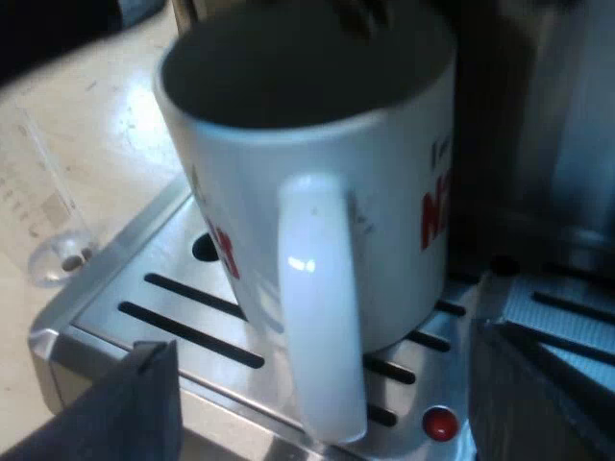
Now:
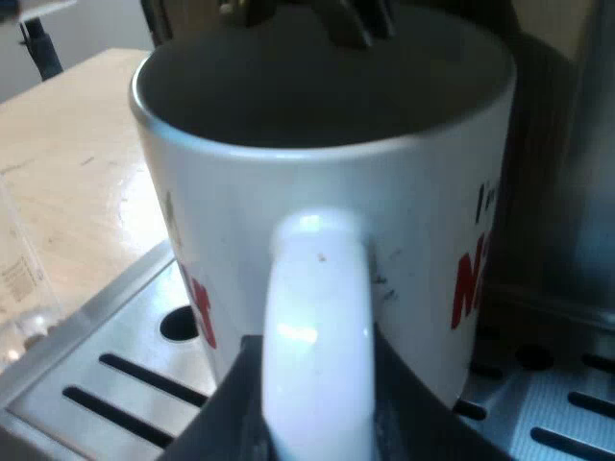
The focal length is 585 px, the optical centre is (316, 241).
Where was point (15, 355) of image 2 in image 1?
[55, 276]
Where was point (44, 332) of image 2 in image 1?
[79, 255]
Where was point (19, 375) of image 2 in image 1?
[78, 294]
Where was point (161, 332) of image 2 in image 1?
[193, 255]
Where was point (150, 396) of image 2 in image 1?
[191, 307]
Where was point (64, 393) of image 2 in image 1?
[119, 308]
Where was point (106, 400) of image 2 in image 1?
[155, 312]
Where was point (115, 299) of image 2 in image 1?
[145, 229]
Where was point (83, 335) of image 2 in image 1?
[125, 259]
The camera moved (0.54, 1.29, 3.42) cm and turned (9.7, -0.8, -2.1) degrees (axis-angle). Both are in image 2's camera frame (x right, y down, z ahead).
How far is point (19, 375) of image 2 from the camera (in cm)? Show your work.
Same point in image 1: (78, 294)
Lens distortion: small
With the camera's turn undone = (78, 294) rotated by (-9.7, 0.8, 2.1) degrees = (77, 387)
Parallax in x = 77 − 19 = 58 px
Pixels from centre = 77 − 316 = -239 px
Depth = (focal length × move right − pixels from centre × move ahead) / parallax = (585 × 0.54 − (-239) × 3.42) / 58 = (315.9 − (-817.38)) / 58 = 1133.28 / 58 = 19.5 cm
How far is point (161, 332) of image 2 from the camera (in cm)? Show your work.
Same point in image 1: (193, 255)
Lens distortion: small
With the camera's turn undone = (193, 255) rotated by (-9.7, 0.8, 2.1) degrees = (197, 351)
Parallax in x = 197 − 161 = 36 px
Pixels from centre = 197 − 316 = -119 px
Depth = (focal length × move right − pixels from centre × move ahead) / parallax = (585 × 0.54 − (-119) × 3.42) / 36 = (315.9 − (-406.98)) / 36 = 722.88 / 36 = 20.1 cm
